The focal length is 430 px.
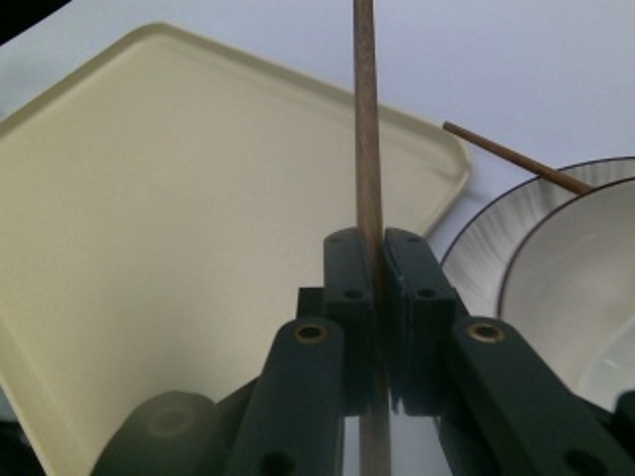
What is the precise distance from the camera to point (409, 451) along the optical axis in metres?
0.18

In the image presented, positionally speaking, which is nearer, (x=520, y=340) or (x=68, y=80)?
(x=520, y=340)

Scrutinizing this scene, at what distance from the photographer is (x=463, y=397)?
6.8cm

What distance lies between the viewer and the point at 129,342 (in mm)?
241

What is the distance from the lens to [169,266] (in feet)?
0.87

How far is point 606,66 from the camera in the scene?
0.27 meters

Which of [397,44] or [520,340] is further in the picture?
[397,44]

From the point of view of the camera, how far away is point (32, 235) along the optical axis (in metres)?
0.31

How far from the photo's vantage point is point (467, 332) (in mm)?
70

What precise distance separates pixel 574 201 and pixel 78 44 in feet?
1.72

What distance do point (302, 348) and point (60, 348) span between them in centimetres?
23.9

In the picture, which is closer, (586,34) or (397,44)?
(586,34)

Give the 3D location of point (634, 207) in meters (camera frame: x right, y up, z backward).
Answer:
(0.104, 0.010, -0.137)

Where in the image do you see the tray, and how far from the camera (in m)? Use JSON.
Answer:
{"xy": [161, 229], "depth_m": 0.283}

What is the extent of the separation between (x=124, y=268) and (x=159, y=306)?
0.142ft

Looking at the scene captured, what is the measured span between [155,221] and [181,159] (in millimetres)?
55

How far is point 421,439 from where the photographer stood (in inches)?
7.01

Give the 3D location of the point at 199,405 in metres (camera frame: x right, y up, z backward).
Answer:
(-0.016, -0.023, -0.059)
